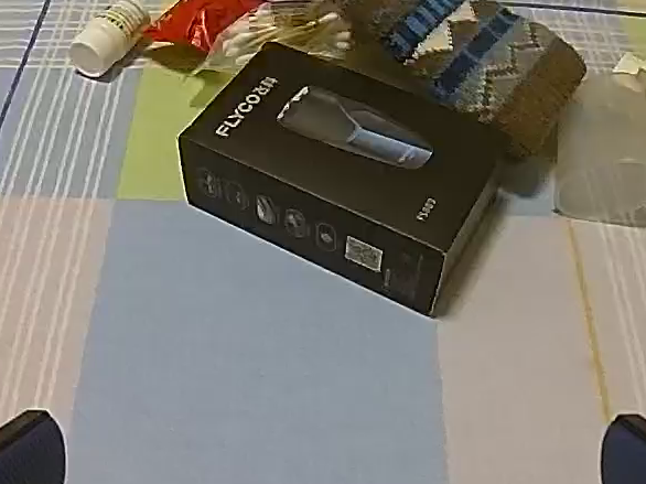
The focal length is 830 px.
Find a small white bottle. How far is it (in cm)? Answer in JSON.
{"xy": [112, 31], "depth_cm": 42.5}
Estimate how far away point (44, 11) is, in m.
0.468
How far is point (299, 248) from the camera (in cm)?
36.1
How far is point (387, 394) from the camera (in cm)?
32.7
